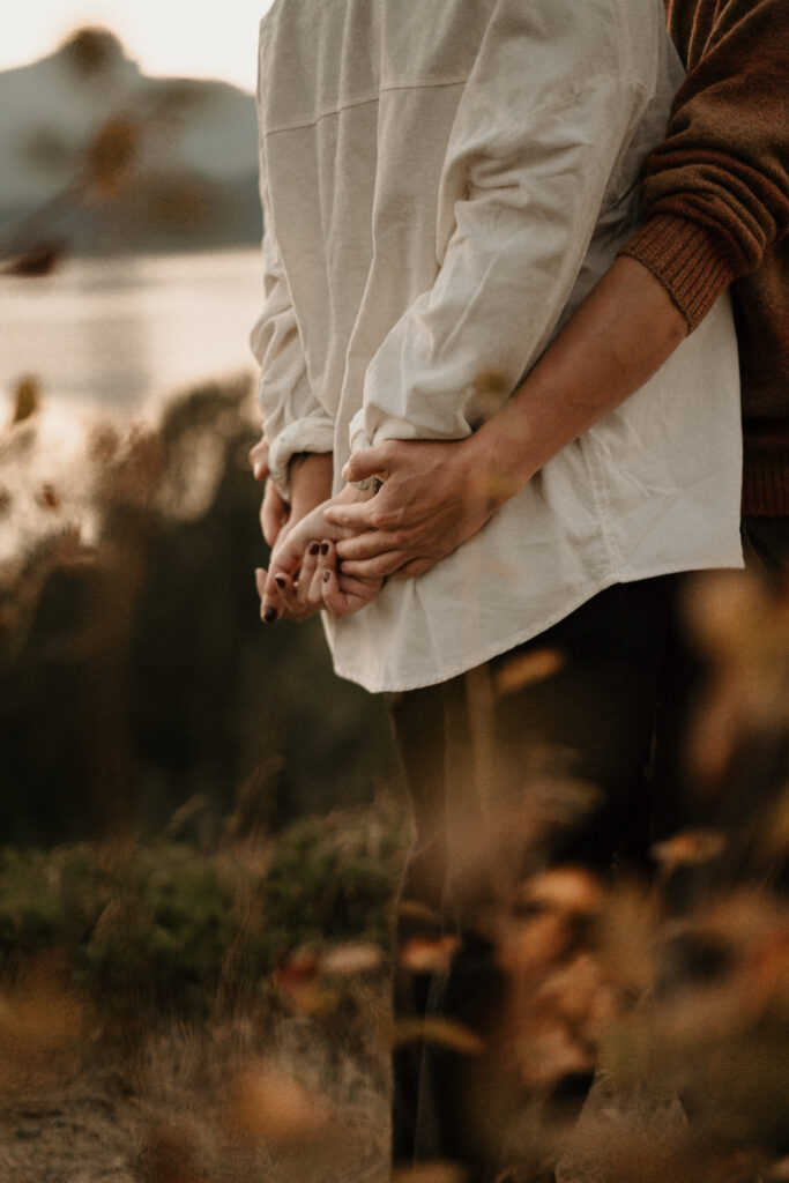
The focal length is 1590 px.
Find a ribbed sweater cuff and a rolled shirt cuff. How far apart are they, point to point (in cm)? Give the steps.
Ribbed sweater cuff: at (683, 262), depth ~ 131.1 cm
Rolled shirt cuff: at (295, 445), depth ~ 154.5 cm
Difference in the image plane ~ 35.9 cm
Depth difference = 154.5 - 131.1 = 23.4 cm
Total distance = sqrt(difference in the image plane**2 + depth difference**2) = sqrt(35.9**2 + 23.4**2) = 42.9 cm
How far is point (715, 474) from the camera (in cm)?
138.8
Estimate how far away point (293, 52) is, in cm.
144.8
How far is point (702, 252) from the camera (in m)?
1.314
